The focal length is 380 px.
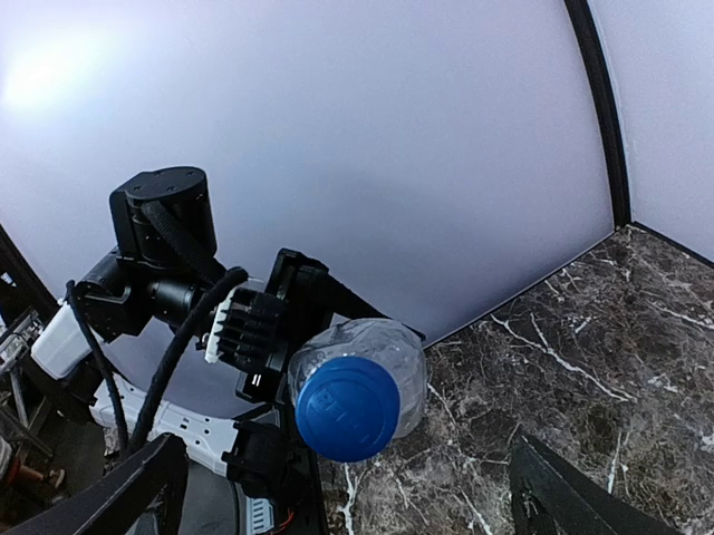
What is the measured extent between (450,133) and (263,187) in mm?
281

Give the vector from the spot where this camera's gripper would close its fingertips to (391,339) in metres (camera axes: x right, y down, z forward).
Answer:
(0.016, -0.025, 0.048)

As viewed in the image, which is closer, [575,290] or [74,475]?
[575,290]

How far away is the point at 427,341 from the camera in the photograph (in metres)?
0.683

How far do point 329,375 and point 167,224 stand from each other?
16.4 cm

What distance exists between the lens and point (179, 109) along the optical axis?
0.442 meters

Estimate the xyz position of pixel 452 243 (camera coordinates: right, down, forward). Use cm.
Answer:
(17.1, -4.0, 60.3)

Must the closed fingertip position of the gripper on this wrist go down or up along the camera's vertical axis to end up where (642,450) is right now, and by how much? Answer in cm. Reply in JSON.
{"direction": "down", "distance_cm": 15.6}

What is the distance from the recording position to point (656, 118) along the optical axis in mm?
444

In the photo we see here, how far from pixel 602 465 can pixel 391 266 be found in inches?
16.46

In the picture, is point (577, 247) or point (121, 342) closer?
point (121, 342)

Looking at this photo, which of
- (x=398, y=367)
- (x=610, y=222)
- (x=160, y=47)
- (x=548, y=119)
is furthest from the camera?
(x=610, y=222)

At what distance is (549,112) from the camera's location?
537 mm

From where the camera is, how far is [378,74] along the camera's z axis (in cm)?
47.2

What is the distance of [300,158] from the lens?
50.4cm

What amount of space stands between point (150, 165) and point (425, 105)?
0.394 meters

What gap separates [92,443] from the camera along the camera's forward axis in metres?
2.179

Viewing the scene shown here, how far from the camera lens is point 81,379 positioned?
36.2 centimetres

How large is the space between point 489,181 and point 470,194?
40 mm

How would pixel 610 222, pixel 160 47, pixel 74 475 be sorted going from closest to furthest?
pixel 160 47
pixel 610 222
pixel 74 475

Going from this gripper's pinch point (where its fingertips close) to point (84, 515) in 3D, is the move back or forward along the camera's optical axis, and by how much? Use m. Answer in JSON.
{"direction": "back", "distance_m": 0.043}

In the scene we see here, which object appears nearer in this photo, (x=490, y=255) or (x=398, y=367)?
(x=398, y=367)

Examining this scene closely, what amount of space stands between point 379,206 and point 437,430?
33.0cm

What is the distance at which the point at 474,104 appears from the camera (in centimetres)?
51.2

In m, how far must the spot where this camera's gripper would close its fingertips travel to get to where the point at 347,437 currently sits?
0.007

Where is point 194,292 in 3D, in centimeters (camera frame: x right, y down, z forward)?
(-10.5, 1.7, 24.9)

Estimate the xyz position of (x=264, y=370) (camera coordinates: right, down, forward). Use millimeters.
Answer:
(-35, 43, 156)
